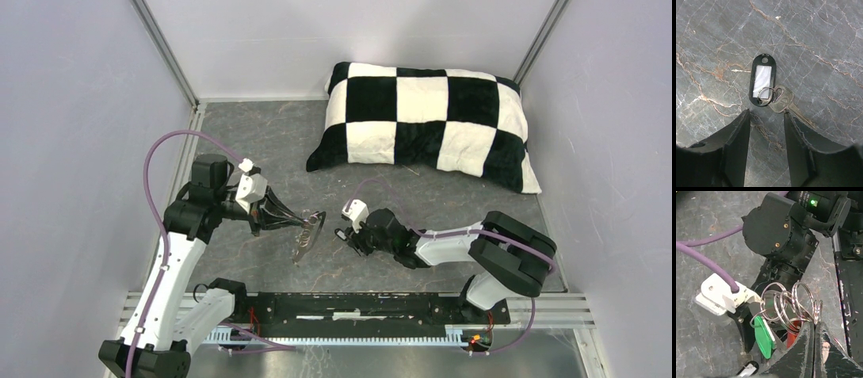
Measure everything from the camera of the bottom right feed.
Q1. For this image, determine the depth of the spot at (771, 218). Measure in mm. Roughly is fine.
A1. 288 mm

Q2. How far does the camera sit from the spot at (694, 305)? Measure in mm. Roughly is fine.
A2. 512 mm

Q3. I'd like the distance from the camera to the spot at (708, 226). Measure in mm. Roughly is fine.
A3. 638 mm

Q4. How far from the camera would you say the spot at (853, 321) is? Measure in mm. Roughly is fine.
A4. 459 mm

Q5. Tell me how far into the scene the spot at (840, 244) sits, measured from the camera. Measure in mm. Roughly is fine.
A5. 564 mm

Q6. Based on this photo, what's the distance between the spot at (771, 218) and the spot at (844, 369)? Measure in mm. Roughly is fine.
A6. 229 mm

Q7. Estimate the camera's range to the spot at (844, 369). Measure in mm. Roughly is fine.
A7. 82 mm

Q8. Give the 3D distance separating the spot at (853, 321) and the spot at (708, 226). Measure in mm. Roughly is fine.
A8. 387 mm

